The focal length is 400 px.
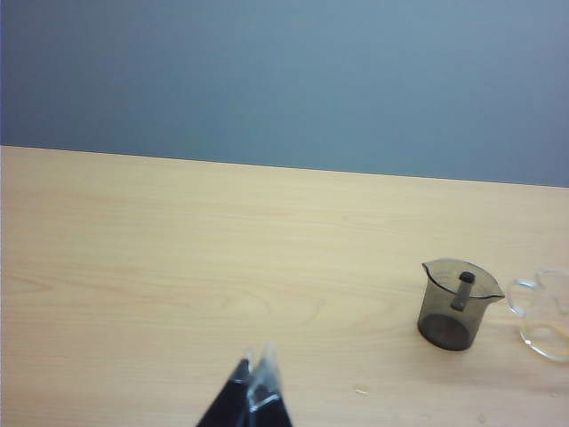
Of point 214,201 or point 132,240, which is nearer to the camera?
point 132,240

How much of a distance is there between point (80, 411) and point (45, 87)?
1.935ft

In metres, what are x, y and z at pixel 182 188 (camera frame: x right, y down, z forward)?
(-0.168, -0.041, 0.619)

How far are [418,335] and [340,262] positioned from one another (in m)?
0.127

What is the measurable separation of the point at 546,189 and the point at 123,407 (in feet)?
2.480

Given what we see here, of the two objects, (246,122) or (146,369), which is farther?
(246,122)

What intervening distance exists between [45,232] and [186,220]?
0.525ft

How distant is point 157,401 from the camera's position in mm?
290

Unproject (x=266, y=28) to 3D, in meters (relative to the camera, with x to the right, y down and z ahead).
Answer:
(-0.040, -0.290, 0.630)

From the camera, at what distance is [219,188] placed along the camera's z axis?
63.0cm

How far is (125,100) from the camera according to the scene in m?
0.685

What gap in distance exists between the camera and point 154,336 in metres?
0.344

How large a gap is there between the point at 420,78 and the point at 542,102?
214mm

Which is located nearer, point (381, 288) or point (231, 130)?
point (381, 288)

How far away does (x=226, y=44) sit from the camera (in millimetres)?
641

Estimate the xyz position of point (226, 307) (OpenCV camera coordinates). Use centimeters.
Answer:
(-6.3, 8.8, 38.4)

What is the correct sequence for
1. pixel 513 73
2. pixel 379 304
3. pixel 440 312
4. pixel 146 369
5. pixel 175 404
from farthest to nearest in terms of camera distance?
pixel 513 73
pixel 379 304
pixel 440 312
pixel 146 369
pixel 175 404

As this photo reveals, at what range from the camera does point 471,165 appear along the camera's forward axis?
734mm

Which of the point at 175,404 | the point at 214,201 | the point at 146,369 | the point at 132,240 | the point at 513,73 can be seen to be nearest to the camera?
the point at 175,404

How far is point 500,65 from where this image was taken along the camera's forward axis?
25.70 inches

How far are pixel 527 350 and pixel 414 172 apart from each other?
42.8 cm

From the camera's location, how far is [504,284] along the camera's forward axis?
45.7 centimetres

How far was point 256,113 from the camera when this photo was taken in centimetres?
69.2
